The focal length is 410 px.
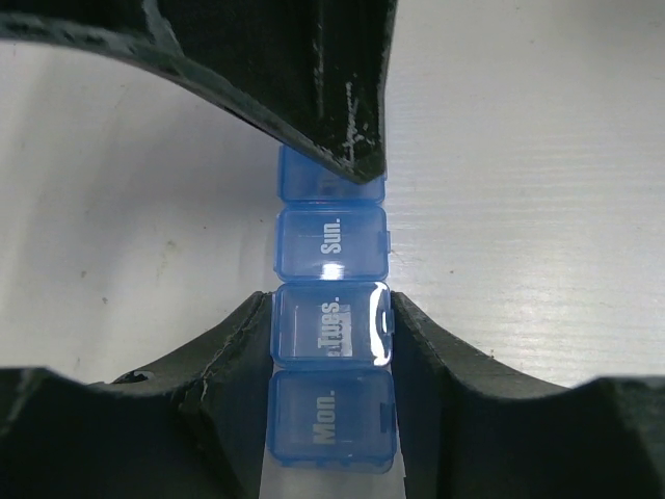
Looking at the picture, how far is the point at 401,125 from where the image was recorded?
0.179 meters

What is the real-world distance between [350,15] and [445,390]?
94 millimetres

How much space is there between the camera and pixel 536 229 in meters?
0.159

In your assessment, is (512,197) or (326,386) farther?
(512,197)

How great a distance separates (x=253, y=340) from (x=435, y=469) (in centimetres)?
5.2

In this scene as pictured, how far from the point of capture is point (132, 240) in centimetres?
17.6

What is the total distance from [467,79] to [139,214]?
0.158 meters

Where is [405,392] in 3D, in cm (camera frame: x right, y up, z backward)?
(2.0, -3.9, -11.3)

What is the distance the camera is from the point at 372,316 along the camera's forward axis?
0.130 meters

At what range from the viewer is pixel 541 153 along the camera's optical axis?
0.168 metres

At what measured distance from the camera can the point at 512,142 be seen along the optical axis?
0.171m

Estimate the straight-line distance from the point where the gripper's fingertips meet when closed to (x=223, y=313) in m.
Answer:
0.045

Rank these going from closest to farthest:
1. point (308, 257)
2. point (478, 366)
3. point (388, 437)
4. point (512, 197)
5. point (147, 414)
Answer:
point (147, 414) < point (478, 366) < point (388, 437) < point (308, 257) < point (512, 197)

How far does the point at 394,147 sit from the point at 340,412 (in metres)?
0.111

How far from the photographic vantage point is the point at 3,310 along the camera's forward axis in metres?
0.172

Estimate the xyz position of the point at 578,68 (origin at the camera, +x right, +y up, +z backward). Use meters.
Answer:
(0.109, 0.082, -0.179)

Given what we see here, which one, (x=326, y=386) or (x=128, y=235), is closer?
(x=326, y=386)

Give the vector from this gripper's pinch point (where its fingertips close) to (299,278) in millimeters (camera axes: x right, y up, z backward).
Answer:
(-11, 10, 11)

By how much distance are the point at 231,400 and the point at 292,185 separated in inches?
3.43

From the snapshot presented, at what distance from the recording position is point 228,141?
18.6 centimetres

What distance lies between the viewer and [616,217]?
0.516 feet

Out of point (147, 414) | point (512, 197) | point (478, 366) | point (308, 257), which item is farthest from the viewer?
point (512, 197)

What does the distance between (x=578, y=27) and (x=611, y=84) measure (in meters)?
0.033

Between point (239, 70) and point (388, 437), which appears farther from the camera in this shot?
point (388, 437)

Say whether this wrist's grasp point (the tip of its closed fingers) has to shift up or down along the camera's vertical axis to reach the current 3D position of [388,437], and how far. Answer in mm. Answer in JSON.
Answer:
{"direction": "down", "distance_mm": 36}

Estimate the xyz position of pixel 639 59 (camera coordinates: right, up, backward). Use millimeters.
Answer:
(135, 85, -177)

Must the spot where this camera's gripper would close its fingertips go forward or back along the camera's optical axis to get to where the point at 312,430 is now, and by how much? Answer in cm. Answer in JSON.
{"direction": "back", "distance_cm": 2.7}
